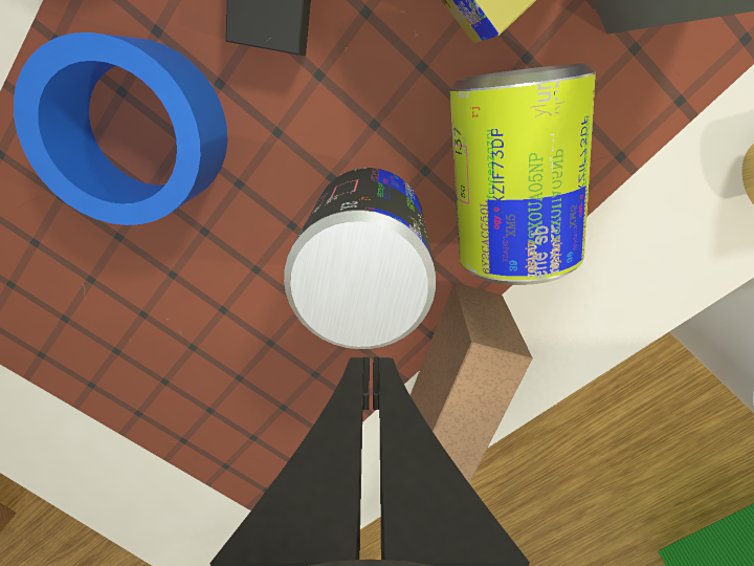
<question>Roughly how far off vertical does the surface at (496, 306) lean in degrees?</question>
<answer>0 degrees.</answer>
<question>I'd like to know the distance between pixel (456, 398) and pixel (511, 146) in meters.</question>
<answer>0.147 meters.</answer>
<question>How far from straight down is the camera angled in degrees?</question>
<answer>24 degrees.</answer>
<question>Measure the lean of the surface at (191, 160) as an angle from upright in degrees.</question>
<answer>90 degrees.</answer>
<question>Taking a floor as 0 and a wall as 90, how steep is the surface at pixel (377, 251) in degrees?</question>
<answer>0 degrees.</answer>
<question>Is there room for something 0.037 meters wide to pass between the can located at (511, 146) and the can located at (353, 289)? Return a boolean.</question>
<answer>False</answer>
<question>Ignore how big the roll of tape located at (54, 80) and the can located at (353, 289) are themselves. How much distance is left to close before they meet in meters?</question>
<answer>0.067 meters.</answer>
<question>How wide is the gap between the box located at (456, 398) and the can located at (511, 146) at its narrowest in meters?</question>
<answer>0.026 meters.</answer>
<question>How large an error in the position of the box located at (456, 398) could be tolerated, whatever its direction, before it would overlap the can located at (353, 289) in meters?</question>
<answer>0.039 meters.</answer>
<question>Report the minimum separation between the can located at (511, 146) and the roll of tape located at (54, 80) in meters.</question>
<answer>0.139 meters.</answer>
